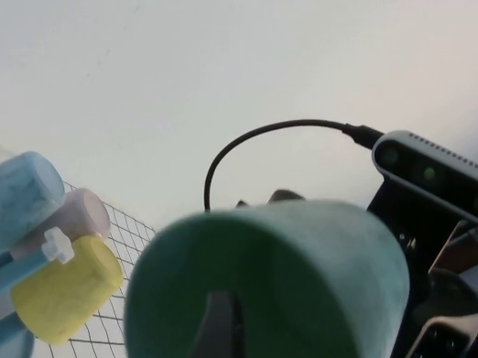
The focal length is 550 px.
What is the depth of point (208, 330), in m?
0.092
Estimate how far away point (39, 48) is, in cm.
66.4
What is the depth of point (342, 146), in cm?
115.3
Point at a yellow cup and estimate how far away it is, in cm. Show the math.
Position in the image: (55, 300)
Endpoints: (25, 324), (115, 257)
Size in the image = sqrt((115 - 25)**2 + (324 - 257)**2) = 112 px
Real size ~ 10.0 cm
Depth = focal length * real size / size in the image = 550 * 10.0 / 112 = 49.1 cm
